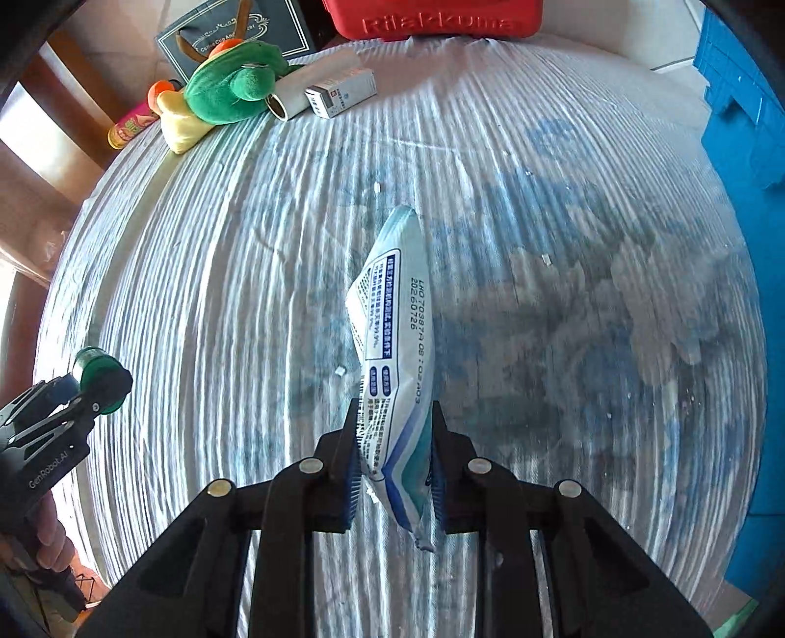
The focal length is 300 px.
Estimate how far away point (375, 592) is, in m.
0.120
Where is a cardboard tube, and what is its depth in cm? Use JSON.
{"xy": [287, 100], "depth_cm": 21.1}
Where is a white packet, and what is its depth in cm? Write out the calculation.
Location: (388, 302)
Endpoints: (363, 374), (433, 369)
Size in the image = sqrt((433 - 363)**2 + (374 - 369)**2) = 70 px
Actual size ~ 2.2 cm
Depth = focal length * actual size / size in the image = 300 * 2.2 / 70 = 9.4 cm
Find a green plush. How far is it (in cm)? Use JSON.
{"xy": [224, 102], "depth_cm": 19.5}
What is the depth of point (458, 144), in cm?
19.5
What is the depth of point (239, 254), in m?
0.195
